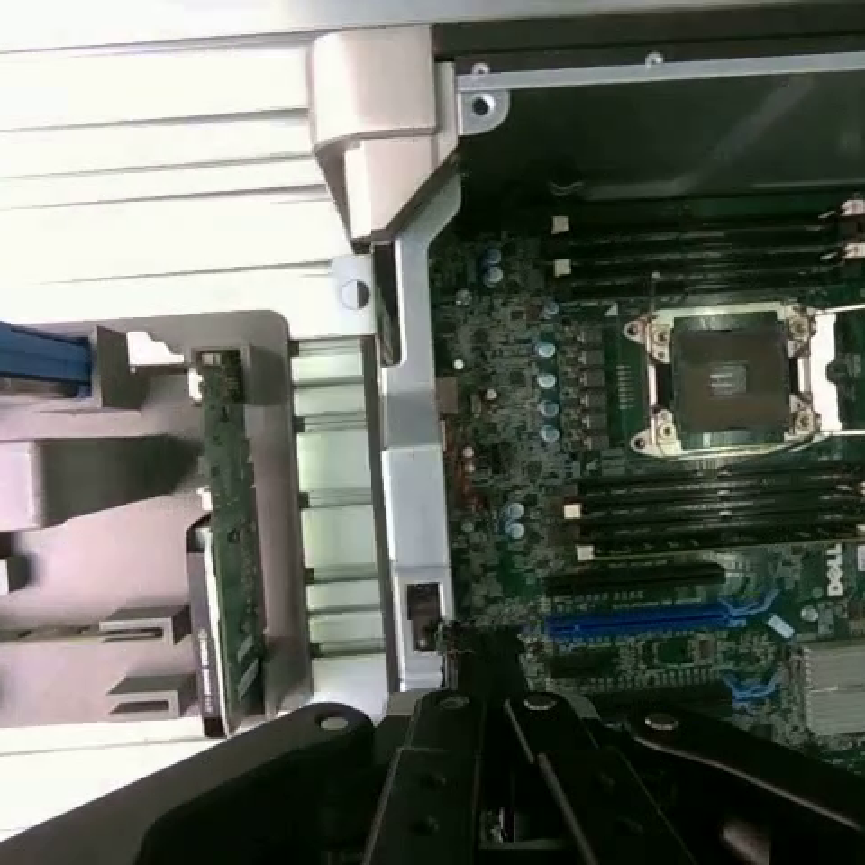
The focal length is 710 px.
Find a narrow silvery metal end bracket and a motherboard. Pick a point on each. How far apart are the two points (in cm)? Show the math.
Narrow silvery metal end bracket: at (384, 127), depth ~ 20.0 cm
Motherboard: at (721, 409), depth ~ 35.1 cm
Difference across the image ~ 17.1 cm
Depth difference = 35.1 - 20.0 = 15.1 cm
Distance = sqrt(difference across the image**2 + depth difference**2) = sqrt(17.1**2 + 15.1**2) = 22.8 cm
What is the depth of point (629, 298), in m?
0.350
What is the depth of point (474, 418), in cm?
35.1
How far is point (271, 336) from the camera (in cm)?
36.1
